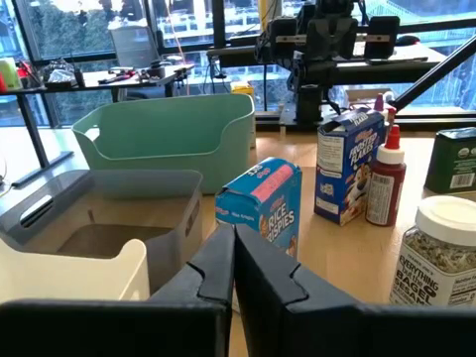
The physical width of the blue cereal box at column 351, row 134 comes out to 0.06 meters.
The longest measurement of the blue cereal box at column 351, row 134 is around 0.13 meters.
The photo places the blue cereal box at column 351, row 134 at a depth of 0.35 meters.
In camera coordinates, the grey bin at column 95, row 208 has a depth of 0.45 meters.
